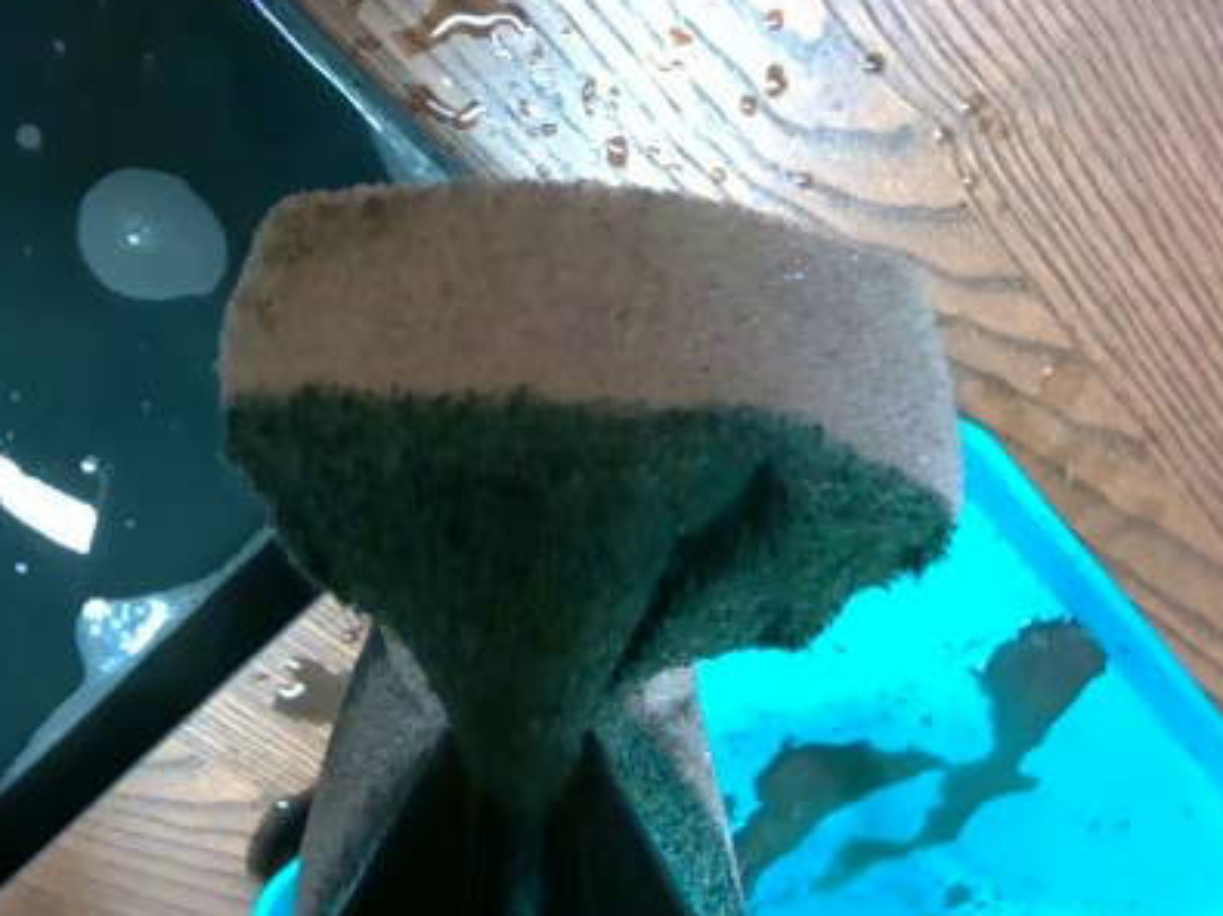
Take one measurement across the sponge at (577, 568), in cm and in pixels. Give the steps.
Real span ≈ 4.5 cm
Edges: (558, 796), (610, 189)
Span in pixels = √((610 − 558)² + (796 − 189)²) = 609 px
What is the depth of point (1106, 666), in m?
0.358
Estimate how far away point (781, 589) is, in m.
0.077
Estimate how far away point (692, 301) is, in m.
0.068
